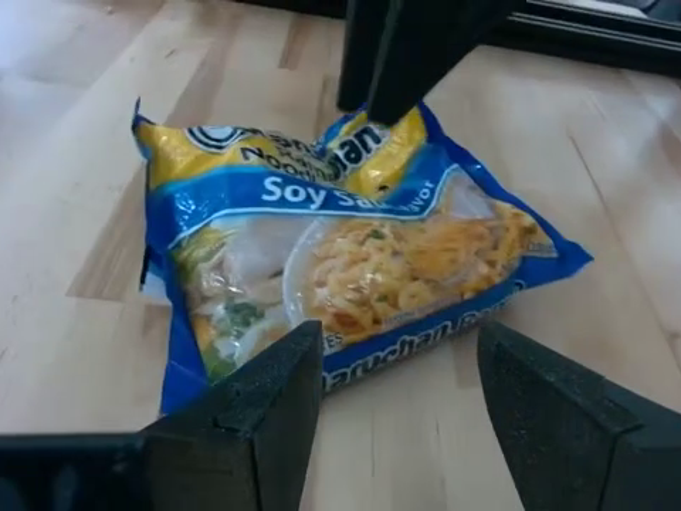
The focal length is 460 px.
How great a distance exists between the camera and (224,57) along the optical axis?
279 millimetres

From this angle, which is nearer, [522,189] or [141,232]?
[141,232]

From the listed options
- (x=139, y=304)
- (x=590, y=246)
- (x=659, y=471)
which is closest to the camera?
(x=659, y=471)

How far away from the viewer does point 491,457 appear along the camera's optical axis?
0.435 feet

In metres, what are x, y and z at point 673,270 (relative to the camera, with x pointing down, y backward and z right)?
(0.007, -0.200, 0.150)

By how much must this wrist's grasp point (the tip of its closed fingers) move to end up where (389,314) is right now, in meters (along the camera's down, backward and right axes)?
(-0.003, -0.024, -0.001)

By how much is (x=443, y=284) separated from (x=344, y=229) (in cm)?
3.5

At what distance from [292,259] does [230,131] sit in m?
0.060

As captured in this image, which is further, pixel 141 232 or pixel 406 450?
pixel 141 232

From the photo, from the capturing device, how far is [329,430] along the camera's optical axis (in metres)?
0.133

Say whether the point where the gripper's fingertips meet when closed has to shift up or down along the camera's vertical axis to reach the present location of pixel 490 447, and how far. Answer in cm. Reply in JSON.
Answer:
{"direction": "down", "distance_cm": 3.7}

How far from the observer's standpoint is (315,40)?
1.032 feet

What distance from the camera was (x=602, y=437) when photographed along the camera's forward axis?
2.29 inches

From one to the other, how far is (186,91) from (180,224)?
133mm

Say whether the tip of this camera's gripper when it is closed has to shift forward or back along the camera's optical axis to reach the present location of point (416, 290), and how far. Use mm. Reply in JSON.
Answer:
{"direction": "forward", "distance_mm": 28}

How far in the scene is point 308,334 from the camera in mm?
97

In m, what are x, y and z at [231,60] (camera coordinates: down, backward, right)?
(-0.117, -0.279, -0.065)

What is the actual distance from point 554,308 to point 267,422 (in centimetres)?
14.5

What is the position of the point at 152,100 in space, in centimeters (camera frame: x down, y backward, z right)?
(-7.9, -23.9, -9.6)

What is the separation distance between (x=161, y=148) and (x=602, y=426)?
0.496 ft

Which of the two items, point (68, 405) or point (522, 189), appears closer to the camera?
point (68, 405)

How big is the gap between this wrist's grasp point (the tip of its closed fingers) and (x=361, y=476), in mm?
45

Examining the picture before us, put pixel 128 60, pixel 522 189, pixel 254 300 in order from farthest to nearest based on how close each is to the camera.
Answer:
pixel 128 60 → pixel 522 189 → pixel 254 300

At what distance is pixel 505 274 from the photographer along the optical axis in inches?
5.93

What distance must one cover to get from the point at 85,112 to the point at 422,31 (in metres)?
0.165

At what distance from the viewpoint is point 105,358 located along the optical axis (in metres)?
0.140

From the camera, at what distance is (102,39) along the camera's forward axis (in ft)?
0.903
